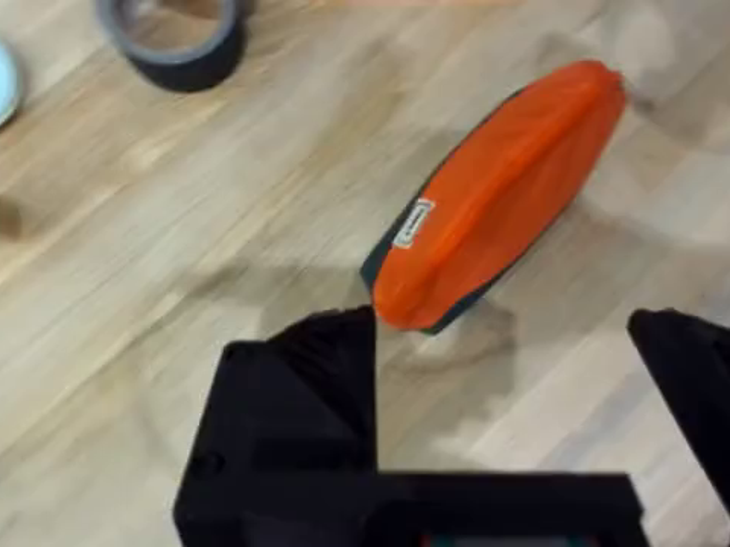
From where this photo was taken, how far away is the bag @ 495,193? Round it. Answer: Somewhere near 34 cm.
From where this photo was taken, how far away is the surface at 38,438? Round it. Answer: Somewhere near 40 cm.
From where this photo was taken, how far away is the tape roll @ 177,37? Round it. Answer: Somewhere near 43 cm.
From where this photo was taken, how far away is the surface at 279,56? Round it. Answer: Somewhere near 43 cm.
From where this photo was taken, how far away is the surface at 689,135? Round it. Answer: Somewhere near 45 cm.
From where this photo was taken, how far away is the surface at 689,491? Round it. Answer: Somewhere near 43 cm.
